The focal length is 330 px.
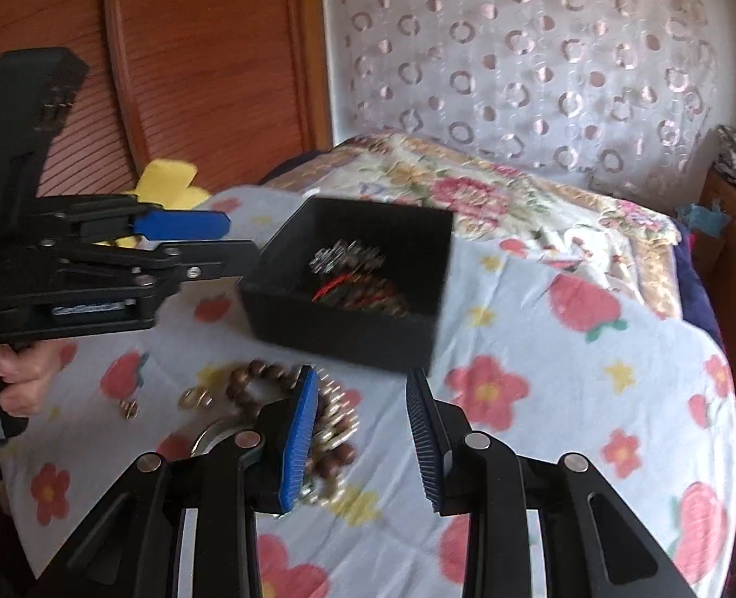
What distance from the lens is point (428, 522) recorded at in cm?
14.3

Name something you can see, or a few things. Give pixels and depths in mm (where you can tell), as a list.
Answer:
- black open box (358, 260): 292 mm
- wooden headboard (201, 49): 668 mm
- brown bead bracelet (261, 371)
- yellow plush toy (168, 183): 583 mm
- red bracelet (331, 286)
- gold chain (334, 410)

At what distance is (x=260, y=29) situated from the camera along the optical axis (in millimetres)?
802

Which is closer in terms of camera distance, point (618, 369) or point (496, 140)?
point (618, 369)

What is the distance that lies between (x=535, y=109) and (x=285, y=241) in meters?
1.879

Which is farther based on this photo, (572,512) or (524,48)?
(524,48)

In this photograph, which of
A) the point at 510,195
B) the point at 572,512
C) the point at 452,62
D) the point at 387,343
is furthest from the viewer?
the point at 452,62

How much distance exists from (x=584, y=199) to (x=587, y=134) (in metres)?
0.831

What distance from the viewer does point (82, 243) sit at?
0.315 ft

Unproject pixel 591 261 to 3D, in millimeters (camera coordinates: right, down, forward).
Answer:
(590, -97, 730)

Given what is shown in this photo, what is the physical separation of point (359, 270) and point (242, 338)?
0.373 feet

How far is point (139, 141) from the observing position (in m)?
0.641

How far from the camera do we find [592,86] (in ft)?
3.943

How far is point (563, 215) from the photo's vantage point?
902 millimetres

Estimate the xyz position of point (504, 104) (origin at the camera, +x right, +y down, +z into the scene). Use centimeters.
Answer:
(78.4, -110.5, 154.9)

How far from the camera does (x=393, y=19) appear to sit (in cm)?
147.0

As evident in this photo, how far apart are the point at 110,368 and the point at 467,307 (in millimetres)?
304

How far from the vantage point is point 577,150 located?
4.889ft
